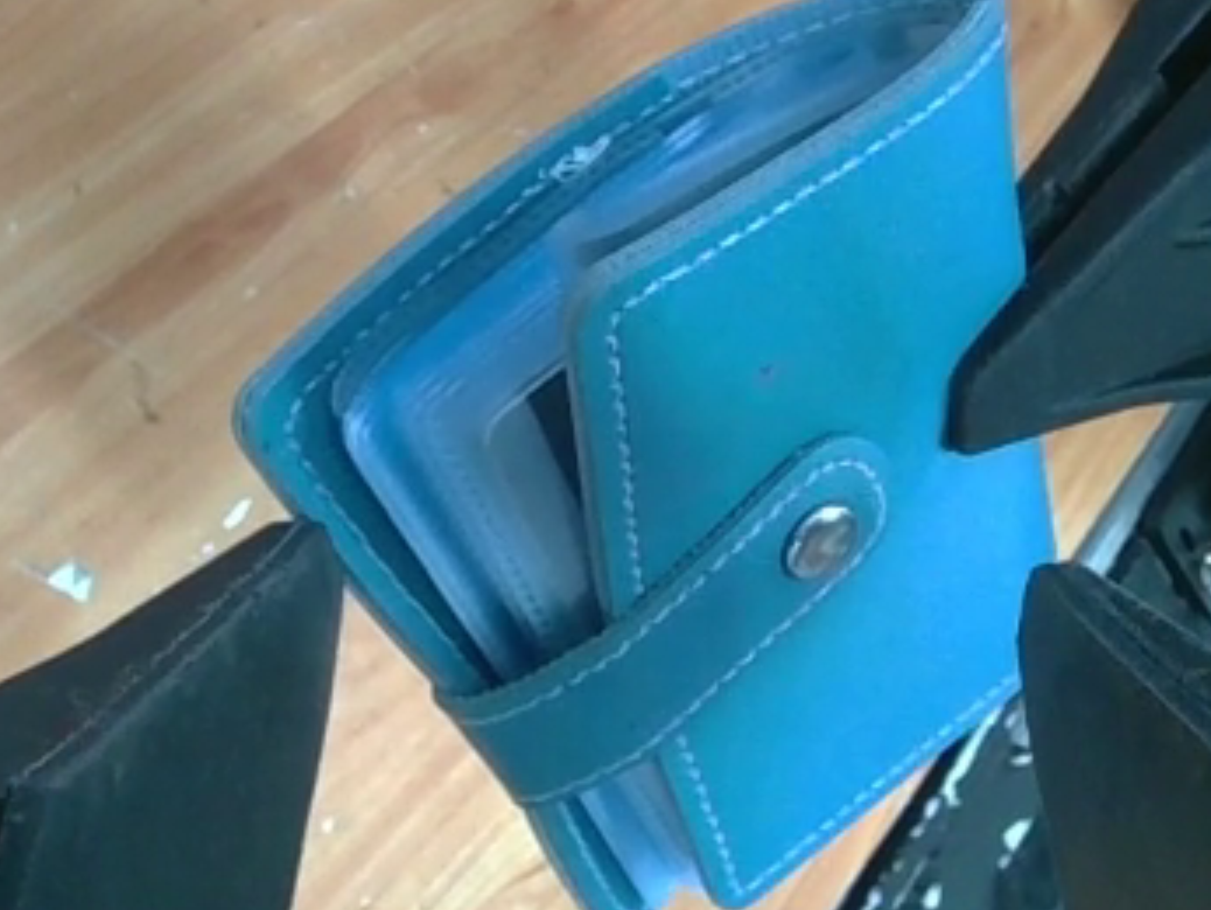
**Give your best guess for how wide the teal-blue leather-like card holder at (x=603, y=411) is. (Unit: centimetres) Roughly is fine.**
About 8 centimetres.

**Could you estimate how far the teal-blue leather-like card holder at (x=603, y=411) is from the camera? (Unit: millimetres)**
139 millimetres.

